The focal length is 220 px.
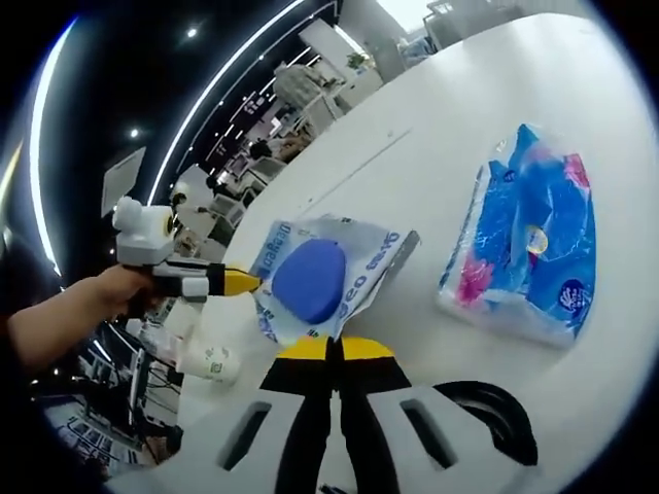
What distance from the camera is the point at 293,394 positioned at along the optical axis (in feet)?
0.20

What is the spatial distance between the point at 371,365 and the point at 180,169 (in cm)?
610.3

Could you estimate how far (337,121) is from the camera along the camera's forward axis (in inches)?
30.14

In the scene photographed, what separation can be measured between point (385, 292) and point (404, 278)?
0.02m

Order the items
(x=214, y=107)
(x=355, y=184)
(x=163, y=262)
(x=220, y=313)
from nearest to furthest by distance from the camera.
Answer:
(x=163, y=262), (x=355, y=184), (x=220, y=313), (x=214, y=107)

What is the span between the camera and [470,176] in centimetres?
16.9

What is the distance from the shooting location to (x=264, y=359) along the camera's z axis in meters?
0.23

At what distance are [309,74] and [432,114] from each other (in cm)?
238.3

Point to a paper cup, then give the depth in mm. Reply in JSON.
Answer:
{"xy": [211, 360], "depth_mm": 222}

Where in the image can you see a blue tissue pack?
(530, 247)

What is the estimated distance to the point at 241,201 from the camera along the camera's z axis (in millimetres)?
2709

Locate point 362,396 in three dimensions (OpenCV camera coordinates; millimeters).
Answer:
(10, 53, 61)

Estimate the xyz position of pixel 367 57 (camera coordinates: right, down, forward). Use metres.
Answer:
(0.476, -2.671, 2.250)

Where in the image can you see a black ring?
[489,417]

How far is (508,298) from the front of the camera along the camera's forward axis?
64 mm

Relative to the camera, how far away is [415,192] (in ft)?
0.70

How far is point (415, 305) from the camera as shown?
0.14 metres

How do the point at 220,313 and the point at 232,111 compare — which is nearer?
the point at 220,313

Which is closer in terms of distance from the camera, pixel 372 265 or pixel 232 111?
pixel 372 265

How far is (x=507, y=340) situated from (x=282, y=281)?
0.597 feet

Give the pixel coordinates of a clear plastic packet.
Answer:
(371, 262)

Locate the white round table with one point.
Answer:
(577, 93)
